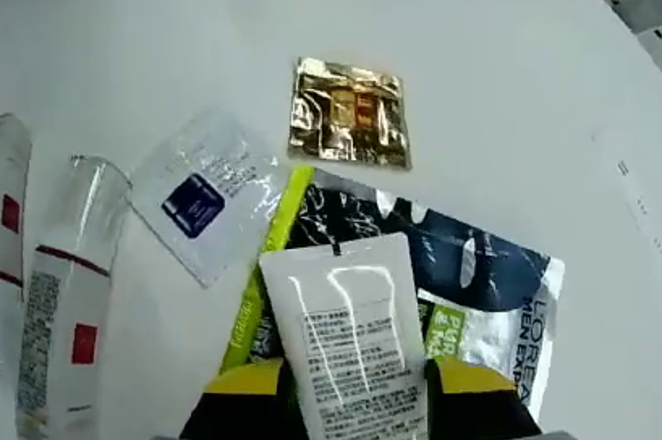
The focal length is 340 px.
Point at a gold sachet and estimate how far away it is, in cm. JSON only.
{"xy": [355, 112], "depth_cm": 18.1}
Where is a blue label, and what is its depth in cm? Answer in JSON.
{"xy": [209, 196], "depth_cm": 14.0}
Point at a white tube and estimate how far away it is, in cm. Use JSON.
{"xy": [345, 343], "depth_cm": 12.2}
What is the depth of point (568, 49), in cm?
31.4
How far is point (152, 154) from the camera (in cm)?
14.0
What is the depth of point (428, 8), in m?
0.248
